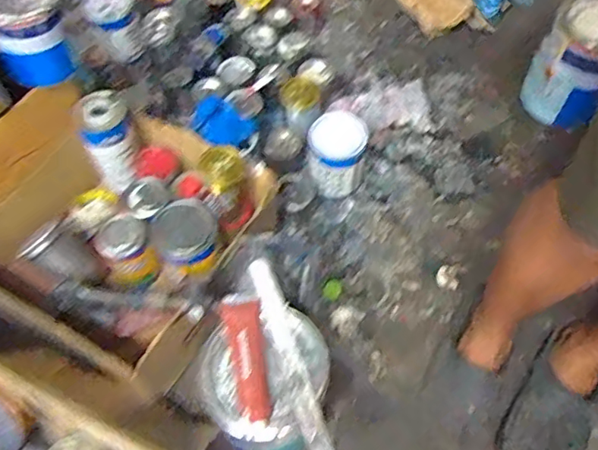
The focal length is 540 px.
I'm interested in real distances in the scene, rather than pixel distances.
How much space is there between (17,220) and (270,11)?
2.316 ft

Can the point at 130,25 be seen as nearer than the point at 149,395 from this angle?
No

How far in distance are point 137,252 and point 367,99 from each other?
578mm

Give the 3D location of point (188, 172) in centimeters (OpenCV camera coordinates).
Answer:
(-19.5, -9.3, 95.3)

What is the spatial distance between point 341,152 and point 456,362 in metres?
0.396

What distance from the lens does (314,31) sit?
4.008 ft

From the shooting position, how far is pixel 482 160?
1089mm

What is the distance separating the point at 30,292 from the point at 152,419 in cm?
28.2

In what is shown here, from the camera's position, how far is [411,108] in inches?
44.64

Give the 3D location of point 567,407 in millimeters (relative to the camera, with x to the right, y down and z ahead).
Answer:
(398, 269, 801)

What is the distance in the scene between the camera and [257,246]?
2.616 feet

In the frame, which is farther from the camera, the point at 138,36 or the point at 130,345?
the point at 138,36

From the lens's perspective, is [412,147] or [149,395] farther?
[412,147]

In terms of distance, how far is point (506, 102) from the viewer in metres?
1.150

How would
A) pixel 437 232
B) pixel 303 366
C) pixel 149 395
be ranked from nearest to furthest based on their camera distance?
pixel 303 366 < pixel 149 395 < pixel 437 232

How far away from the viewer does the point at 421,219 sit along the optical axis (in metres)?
1.025

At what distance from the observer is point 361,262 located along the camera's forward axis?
3.205 ft

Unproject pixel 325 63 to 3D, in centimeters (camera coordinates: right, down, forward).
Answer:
(5.7, -34.3, 115.0)

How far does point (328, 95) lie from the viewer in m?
1.129

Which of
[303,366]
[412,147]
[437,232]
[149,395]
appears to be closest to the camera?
[303,366]

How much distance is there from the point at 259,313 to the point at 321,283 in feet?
0.862

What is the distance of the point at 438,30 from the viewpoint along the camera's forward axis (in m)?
1.247

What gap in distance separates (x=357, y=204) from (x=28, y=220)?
58.3 centimetres
